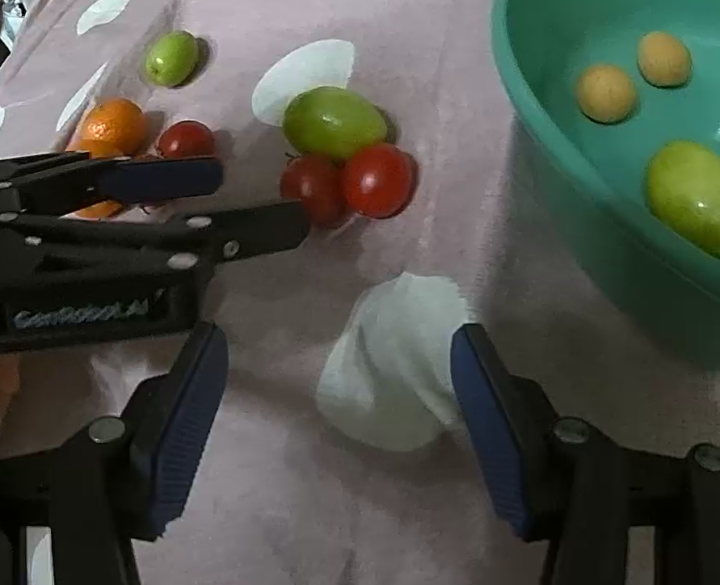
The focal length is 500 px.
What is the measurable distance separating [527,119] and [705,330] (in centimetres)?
7.3

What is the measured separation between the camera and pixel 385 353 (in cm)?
15.3

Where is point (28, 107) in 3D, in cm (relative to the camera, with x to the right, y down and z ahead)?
(-31.8, -16.3, 37.2)

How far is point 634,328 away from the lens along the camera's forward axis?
0.491 ft

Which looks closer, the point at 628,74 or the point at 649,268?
the point at 649,268

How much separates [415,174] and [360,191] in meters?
0.024

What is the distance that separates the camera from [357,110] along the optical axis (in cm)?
20.0

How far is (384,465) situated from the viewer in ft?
0.426

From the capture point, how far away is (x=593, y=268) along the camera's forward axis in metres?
0.140

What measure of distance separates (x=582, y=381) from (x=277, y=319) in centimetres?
11.6

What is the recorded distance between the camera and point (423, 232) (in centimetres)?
18.1

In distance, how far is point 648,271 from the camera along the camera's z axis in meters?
0.104

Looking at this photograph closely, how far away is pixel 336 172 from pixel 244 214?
5.9 cm

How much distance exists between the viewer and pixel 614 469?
2.66 inches

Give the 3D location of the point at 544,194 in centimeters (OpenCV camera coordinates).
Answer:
(6.1, -3.0, 15.2)

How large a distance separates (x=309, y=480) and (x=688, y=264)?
115mm

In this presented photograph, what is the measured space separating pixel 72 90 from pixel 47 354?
27.2 centimetres

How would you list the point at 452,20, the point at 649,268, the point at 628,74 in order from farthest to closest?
the point at 452,20 → the point at 628,74 → the point at 649,268

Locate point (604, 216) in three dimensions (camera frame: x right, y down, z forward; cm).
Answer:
(5.5, -1.5, 10.1)

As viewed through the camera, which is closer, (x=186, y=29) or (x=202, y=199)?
(x=202, y=199)

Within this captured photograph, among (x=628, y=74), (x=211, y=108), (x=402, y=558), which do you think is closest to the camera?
(x=402, y=558)

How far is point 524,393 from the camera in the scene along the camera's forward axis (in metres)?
0.091
